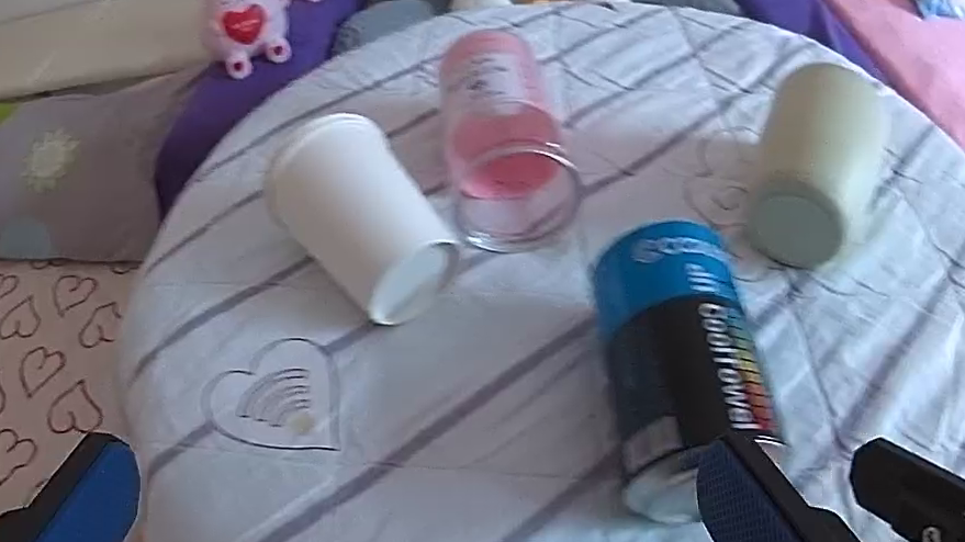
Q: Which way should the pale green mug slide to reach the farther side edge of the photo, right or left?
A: left
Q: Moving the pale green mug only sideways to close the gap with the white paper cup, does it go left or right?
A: left
